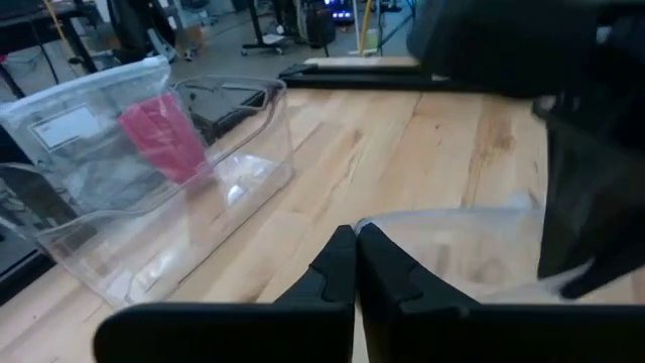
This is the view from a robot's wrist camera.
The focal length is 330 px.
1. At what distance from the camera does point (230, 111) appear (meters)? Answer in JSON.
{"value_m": 0.528}
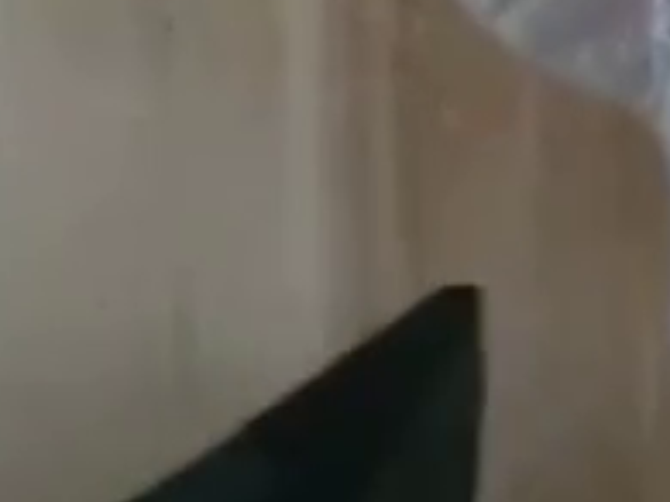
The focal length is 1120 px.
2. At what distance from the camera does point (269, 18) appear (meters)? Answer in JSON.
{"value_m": 0.126}
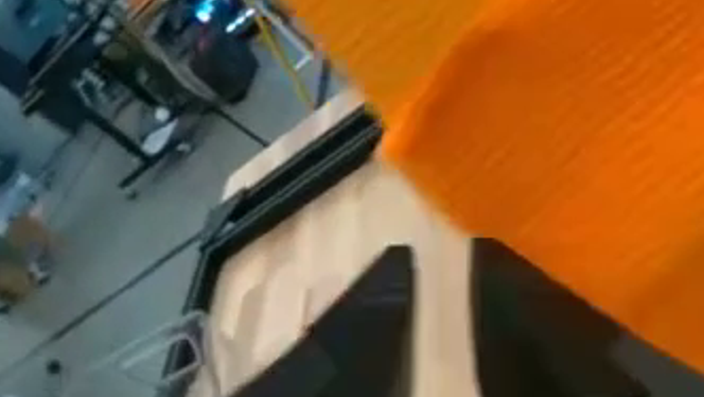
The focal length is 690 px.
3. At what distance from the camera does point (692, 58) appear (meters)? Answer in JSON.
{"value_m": 0.103}
